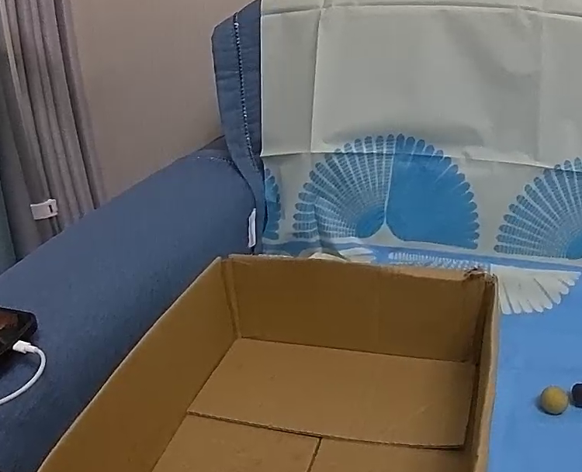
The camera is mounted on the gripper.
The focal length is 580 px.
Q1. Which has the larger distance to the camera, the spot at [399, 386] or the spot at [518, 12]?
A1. the spot at [518, 12]

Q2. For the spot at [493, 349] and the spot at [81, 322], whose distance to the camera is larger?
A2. the spot at [81, 322]

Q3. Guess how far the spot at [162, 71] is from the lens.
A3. 43.6 inches

